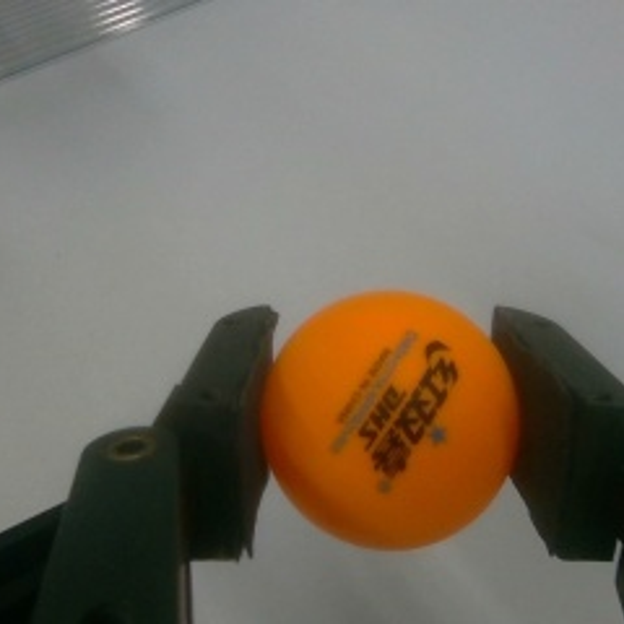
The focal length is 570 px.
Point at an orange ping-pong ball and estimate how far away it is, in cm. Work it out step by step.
Location: (388, 409)
Edge pixels: (300, 510), (480, 330)
Apparent size = √((480 - 300)² + (510 - 330)²) = 255 px
Real size ≈ 3.7 cm
Distance from the camera = focal length · real size / apparent size = 570 · 3.7 / 255 = 8.3 cm
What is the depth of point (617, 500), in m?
0.07
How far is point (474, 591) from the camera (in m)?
0.15
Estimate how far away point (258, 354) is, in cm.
8.6
